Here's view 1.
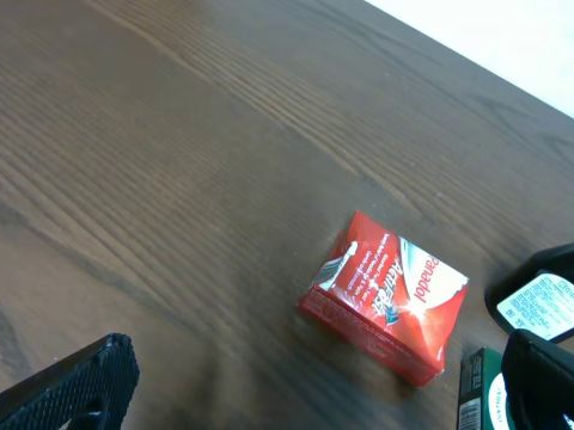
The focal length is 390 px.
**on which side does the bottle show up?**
Right.

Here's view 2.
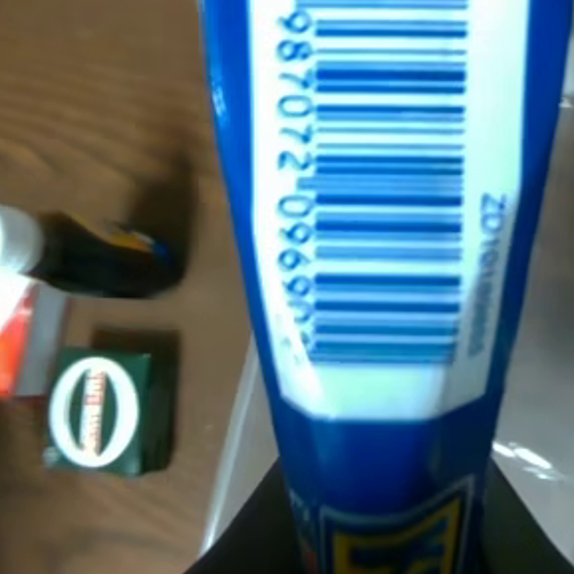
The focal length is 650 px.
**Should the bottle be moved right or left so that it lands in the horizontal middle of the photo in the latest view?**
Right.

